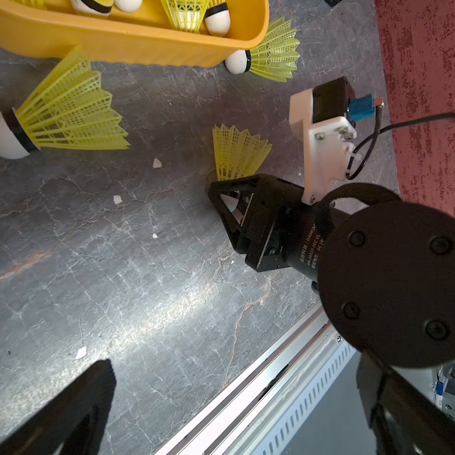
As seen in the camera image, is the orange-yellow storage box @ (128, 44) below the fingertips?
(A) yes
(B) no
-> B
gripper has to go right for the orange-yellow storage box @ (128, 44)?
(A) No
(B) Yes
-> A
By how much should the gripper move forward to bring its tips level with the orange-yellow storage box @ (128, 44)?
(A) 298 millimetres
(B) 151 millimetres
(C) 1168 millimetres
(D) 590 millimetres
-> B
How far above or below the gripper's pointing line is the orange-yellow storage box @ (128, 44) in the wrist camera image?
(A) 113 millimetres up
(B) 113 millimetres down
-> A
